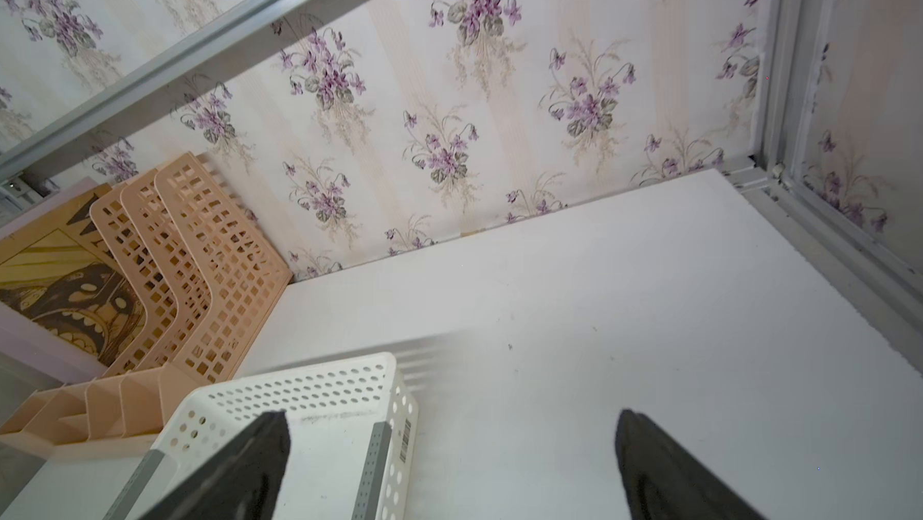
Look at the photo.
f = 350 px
Along the gripper's axis, how far is the white basket at (334, 397) ahead of the jaws (inches)?
Answer: ~8.6 inches
Where is the white basket at (334, 397) left-right relative to the gripper fingers, and how far (inches)?
Answer: left: 5.2 inches
